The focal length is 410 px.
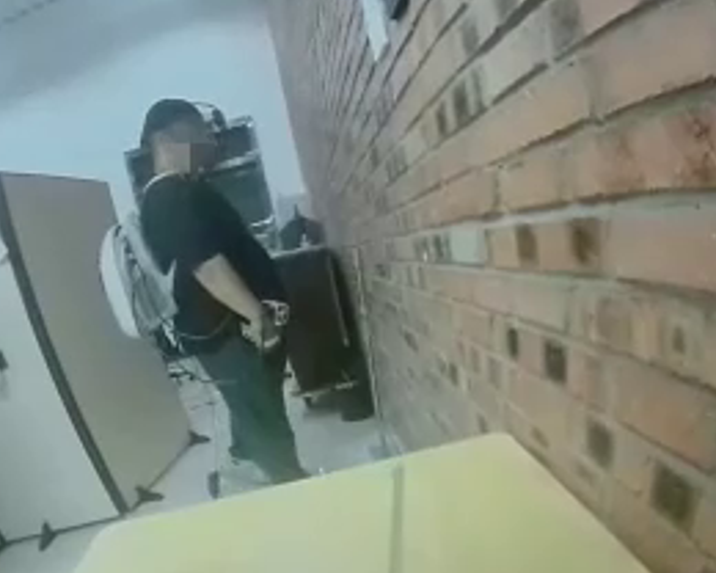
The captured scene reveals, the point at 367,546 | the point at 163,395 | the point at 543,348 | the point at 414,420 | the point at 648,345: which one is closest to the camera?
the point at 648,345

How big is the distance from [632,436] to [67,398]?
2.201 metres

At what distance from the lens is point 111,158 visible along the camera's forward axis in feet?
16.137

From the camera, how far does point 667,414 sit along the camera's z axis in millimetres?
241

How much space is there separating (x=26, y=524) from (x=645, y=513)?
107.95 inches

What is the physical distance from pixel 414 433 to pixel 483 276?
3.008ft

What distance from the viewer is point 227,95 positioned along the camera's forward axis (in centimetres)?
537.9

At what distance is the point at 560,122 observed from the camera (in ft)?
1.100

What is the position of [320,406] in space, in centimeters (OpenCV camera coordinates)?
(-27.0, 81.8, 281.2)

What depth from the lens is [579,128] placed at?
312 mm

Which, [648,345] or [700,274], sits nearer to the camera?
[700,274]

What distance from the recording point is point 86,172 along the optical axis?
485.1 cm

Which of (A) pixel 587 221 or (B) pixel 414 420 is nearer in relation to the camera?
(A) pixel 587 221

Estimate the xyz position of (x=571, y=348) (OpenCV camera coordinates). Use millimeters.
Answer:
(203, 50, 366)

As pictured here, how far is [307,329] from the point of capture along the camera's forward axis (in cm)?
277.4

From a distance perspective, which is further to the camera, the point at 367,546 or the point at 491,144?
the point at 491,144

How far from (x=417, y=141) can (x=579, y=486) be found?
0.593m

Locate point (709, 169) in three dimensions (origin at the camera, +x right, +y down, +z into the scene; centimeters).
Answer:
(19.1, -8.0, 19.8)

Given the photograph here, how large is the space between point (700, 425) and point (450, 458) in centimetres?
33.2

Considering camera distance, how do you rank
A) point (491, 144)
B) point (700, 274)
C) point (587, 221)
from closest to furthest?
point (700, 274)
point (587, 221)
point (491, 144)

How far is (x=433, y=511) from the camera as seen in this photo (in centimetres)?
38.9

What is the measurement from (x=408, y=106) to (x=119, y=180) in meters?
5.315

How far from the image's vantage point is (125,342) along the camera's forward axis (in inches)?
91.58
